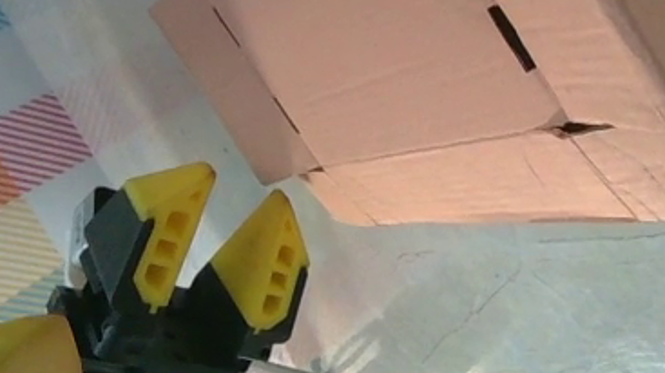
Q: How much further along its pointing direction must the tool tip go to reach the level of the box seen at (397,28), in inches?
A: 5.3 inches
